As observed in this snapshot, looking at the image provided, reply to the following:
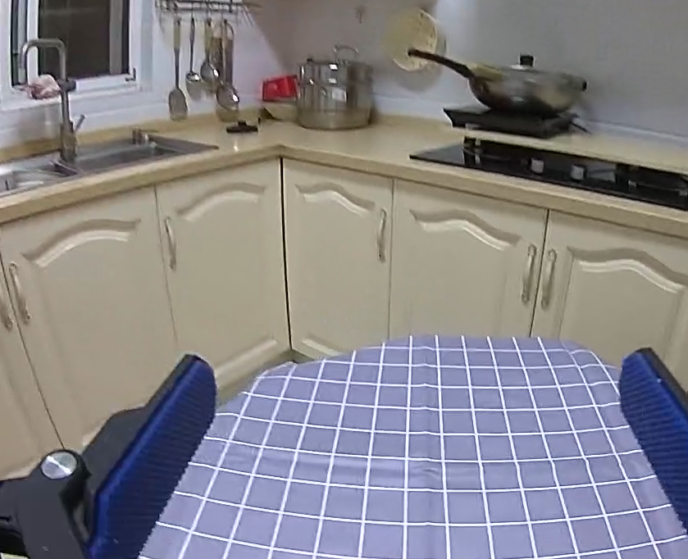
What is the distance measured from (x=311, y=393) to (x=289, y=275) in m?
1.104

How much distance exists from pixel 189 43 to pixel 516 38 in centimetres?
121.1

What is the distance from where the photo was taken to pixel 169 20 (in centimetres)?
163.5

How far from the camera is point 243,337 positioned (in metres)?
1.586

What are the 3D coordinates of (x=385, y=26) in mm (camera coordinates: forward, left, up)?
(1747, -141, 958)

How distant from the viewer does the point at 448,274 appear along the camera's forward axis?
4.059 ft

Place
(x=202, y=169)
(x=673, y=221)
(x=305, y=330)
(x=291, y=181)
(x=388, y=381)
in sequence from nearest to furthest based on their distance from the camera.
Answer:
(x=388, y=381), (x=673, y=221), (x=202, y=169), (x=291, y=181), (x=305, y=330)

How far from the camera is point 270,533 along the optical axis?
37.7 cm

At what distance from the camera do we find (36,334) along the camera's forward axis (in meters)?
1.042

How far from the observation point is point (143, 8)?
1560mm

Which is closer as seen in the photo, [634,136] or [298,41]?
[634,136]

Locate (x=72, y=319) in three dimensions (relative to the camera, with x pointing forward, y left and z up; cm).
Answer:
(111.2, 66.8, -11.4)

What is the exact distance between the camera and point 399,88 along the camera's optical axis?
1.800 metres

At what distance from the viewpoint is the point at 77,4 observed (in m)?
1.419

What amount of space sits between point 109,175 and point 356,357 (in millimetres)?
844

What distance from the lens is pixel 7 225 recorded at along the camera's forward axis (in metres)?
0.925

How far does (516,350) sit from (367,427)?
0.231 metres

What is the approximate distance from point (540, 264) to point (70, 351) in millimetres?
1149

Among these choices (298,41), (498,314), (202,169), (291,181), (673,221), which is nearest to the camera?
(673,221)

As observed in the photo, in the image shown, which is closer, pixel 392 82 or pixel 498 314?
pixel 498 314

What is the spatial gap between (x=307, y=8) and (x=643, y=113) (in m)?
1.450

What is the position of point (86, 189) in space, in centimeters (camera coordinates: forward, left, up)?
(105.7, 60.7, 18.8)

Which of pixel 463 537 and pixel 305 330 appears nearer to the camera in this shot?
pixel 463 537
